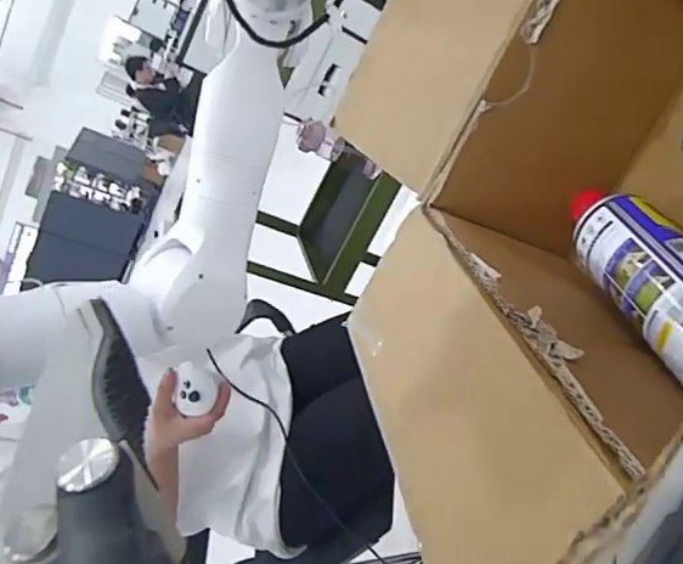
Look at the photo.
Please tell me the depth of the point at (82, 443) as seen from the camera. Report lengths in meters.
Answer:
The point at (82, 443) sits 0.091 meters from the camera.
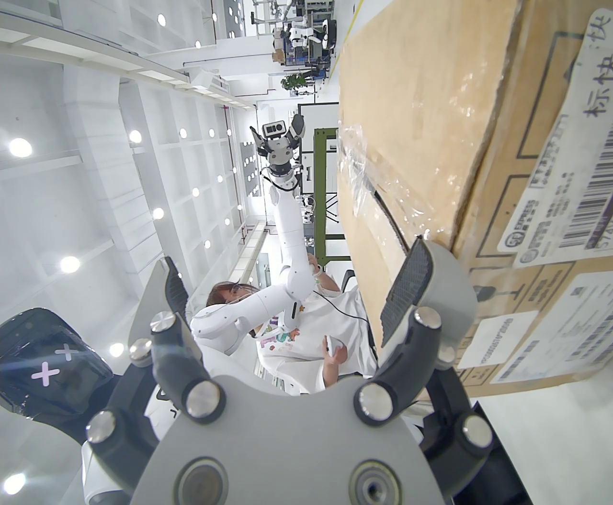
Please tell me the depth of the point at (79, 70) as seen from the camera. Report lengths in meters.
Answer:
The point at (79, 70) sits 3.392 meters from the camera.
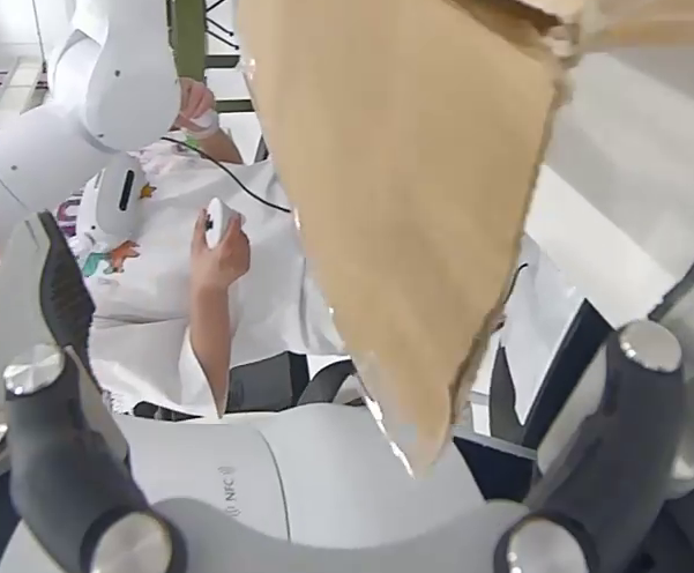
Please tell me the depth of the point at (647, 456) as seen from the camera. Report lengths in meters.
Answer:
The point at (647, 456) sits 0.070 meters from the camera.
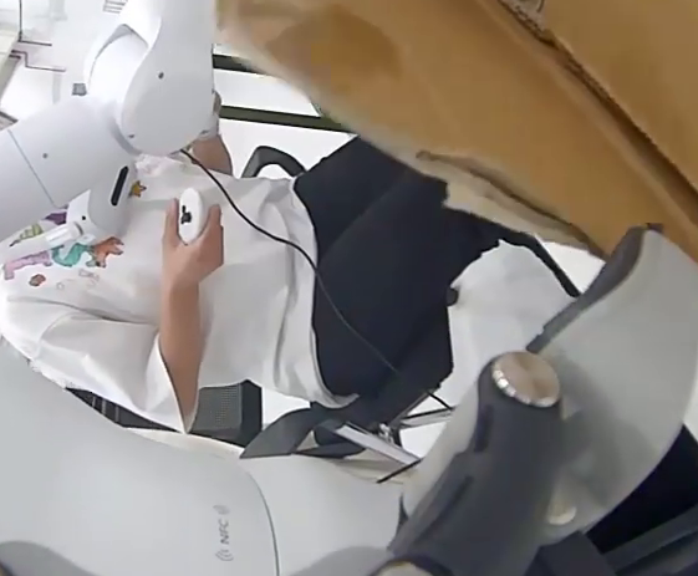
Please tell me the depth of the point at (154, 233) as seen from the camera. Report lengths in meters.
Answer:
The point at (154, 233) sits 0.834 meters from the camera.
